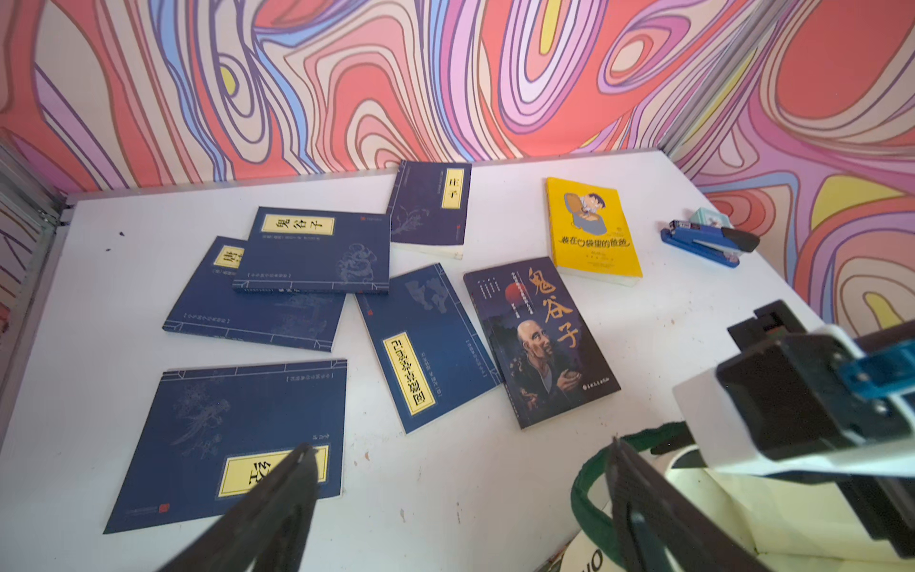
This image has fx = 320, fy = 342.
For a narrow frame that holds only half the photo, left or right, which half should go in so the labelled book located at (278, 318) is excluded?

Right

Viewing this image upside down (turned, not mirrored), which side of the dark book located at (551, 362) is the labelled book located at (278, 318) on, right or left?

Right

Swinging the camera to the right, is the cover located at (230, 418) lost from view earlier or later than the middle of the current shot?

Earlier

